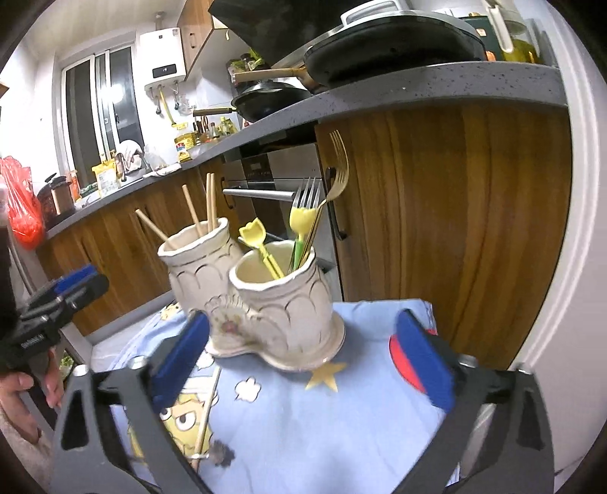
Q: Guess how far the yellow tulip-topped utensil near (258, 243) is from the lens. No need to be exact.
A: 23cm.
Q: Camera distance of the blue cartoon tablecloth near (304, 418)? No need to be exact.
A: 17cm.
Q: Compute the depth of the spot at (351, 147) in camera coordinates. No need to be exact.
A: 37cm.
Q: How big is the depth gap between the spot at (209, 118) and the yellow handle near (304, 213)? No need to be exact.
A: 120cm.
Q: From this vantage point, how far off is the spot at (182, 401)? No need to be exact.
A: 20cm.
